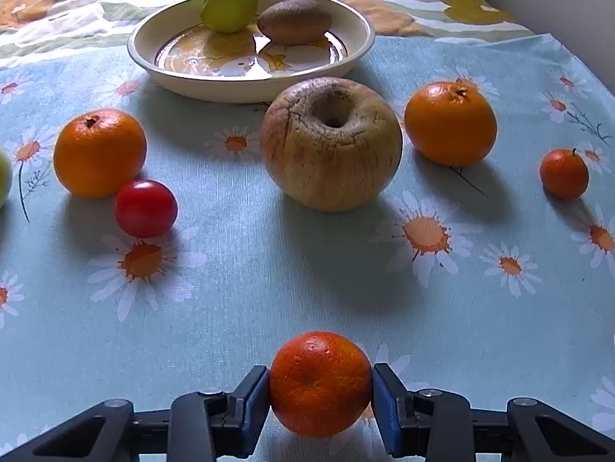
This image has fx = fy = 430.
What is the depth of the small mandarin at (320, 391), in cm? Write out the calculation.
True size ≈ 3.6 cm
Endpoints: (320, 331), (320, 437)
Size in the image = 437 - 331 = 106 px
Distance from the camera = focal length · true size / size in the image = 430 · 3.6 / 106 = 14.6 cm
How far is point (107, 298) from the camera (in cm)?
19.5
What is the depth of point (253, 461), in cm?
15.9
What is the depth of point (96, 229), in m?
0.218
